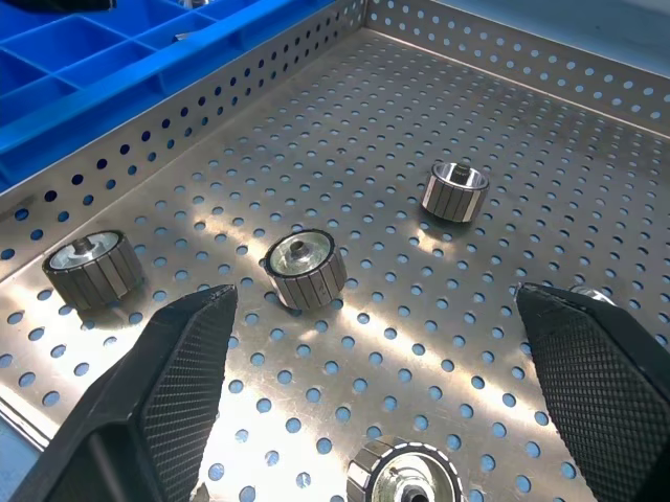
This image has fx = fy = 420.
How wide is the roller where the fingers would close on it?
~37mm

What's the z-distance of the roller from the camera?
~214mm

